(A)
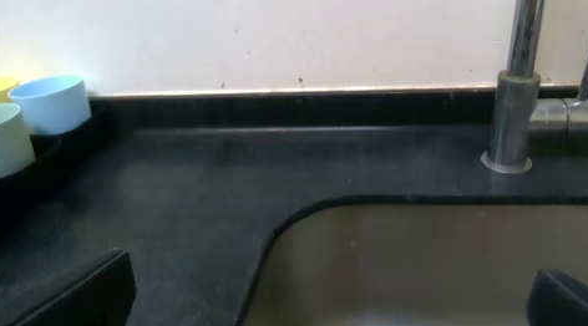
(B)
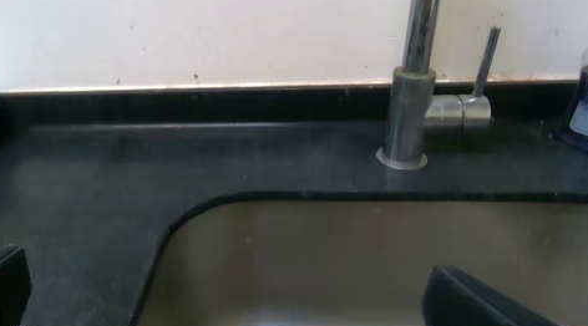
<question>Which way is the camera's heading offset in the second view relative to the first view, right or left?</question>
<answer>right</answer>
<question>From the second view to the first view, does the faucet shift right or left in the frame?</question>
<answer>right</answer>
